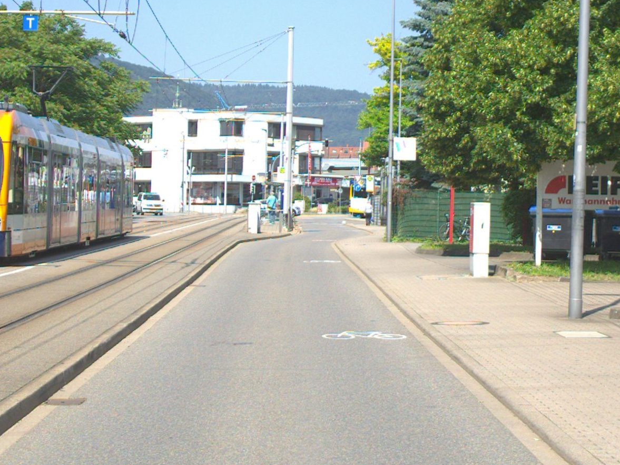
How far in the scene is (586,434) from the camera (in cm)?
1154

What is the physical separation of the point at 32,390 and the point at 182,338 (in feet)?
22.4

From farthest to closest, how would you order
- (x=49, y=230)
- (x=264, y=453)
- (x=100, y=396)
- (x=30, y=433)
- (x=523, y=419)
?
(x=49, y=230)
(x=100, y=396)
(x=523, y=419)
(x=30, y=433)
(x=264, y=453)

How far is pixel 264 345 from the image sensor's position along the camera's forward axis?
19.4 m

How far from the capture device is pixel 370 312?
992 inches

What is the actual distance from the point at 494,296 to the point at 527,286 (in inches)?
124

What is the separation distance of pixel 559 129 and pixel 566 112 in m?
1.16

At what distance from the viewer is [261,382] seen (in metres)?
15.2

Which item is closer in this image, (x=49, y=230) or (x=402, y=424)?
(x=402, y=424)

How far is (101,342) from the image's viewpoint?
17831 millimetres

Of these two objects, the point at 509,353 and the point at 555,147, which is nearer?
the point at 509,353

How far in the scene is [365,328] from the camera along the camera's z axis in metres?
21.9

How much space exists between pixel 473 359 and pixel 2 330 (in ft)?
15.9

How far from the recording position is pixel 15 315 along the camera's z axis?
69.2ft

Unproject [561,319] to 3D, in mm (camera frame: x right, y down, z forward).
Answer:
(3121, 1079, 22504)

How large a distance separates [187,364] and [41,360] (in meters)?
1.69

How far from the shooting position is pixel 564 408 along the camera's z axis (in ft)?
42.3

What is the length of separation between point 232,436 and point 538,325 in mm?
10679

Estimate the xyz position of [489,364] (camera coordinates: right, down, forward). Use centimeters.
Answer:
(162, 119, 1635)

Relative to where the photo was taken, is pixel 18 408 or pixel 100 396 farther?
pixel 100 396

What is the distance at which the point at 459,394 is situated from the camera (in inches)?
559

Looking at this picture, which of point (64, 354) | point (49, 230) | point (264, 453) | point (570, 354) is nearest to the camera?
point (264, 453)

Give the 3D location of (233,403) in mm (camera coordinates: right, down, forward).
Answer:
(-581, 1281, 13624)
